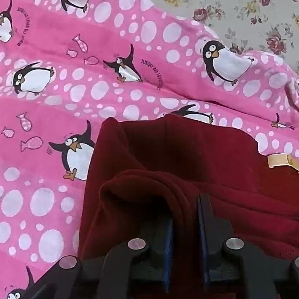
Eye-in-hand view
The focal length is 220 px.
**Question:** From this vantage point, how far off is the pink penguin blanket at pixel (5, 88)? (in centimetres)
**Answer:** roughly 21.6 centimetres

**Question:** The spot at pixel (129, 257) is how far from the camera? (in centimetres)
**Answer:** roughly 7.3 centimetres

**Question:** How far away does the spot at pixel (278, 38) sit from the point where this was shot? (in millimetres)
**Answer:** roughly 214 millimetres

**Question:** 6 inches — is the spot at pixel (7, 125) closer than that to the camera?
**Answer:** no

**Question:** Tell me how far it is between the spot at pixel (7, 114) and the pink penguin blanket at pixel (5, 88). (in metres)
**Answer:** roughly 0.052 metres

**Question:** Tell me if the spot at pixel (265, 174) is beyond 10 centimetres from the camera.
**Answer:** yes

